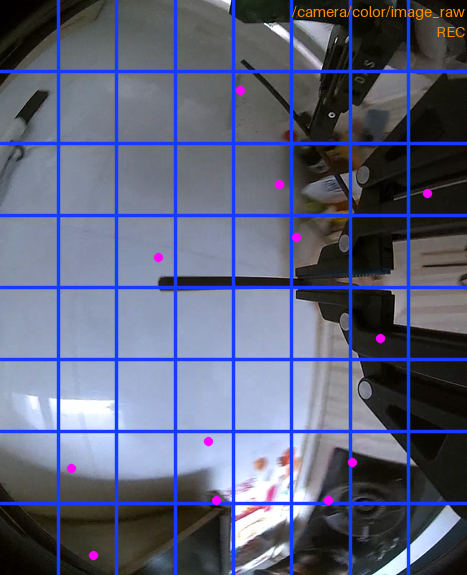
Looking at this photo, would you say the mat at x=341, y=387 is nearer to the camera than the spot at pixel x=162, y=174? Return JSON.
{"value": false}
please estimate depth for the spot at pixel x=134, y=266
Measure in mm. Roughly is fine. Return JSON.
{"value_mm": 260}
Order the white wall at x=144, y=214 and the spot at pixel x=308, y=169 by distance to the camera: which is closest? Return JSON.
{"value": "white wall at x=144, y=214"}
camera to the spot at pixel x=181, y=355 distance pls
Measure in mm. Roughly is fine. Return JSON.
{"value_mm": 276}
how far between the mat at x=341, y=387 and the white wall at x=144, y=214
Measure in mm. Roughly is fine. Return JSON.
{"value_mm": 533}
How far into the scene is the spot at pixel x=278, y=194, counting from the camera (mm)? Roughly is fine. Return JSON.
{"value_mm": 470}
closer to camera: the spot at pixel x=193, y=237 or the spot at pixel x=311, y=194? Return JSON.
{"value": "spot at pixel x=193, y=237"}
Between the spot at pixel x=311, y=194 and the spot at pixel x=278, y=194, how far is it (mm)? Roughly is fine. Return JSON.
{"value_mm": 77}
